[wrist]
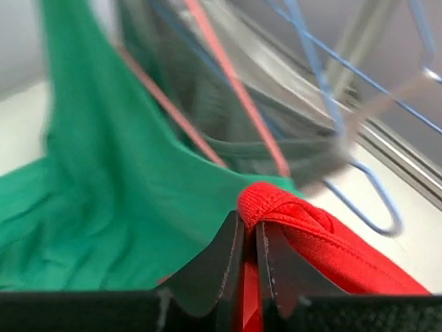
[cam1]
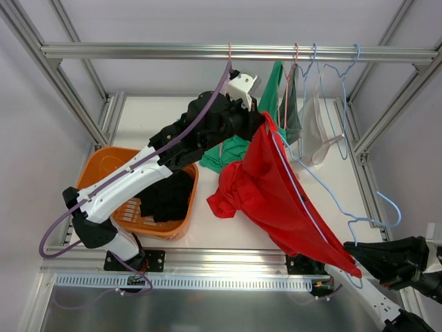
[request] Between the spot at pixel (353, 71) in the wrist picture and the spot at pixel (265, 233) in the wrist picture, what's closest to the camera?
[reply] spot at pixel (265, 233) in the wrist picture
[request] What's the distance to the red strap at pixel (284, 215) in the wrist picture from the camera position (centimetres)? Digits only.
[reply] 13.3
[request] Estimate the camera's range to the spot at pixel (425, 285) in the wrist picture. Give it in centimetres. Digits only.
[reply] 57.9
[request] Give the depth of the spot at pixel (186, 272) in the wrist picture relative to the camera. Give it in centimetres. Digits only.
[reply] 9.0
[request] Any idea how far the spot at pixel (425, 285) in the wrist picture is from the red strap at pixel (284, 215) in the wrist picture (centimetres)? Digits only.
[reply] 55.3
